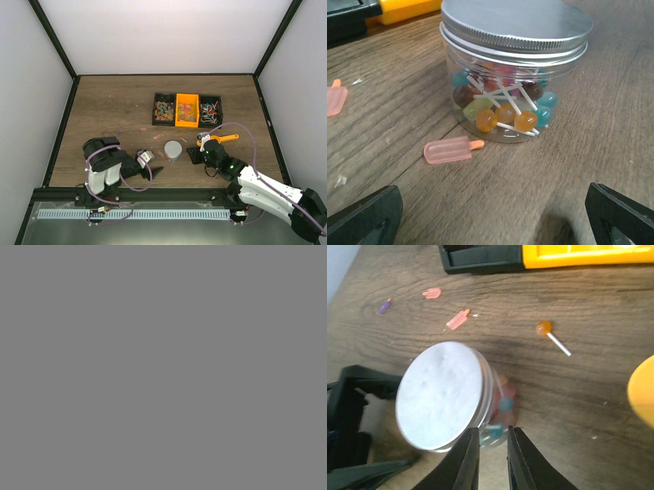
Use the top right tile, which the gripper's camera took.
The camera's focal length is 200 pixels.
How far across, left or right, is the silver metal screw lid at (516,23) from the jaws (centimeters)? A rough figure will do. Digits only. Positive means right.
1
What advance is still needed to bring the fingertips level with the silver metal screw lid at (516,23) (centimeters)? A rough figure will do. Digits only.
4
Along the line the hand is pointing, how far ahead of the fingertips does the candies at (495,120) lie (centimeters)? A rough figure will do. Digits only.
4
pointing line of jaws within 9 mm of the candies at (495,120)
no
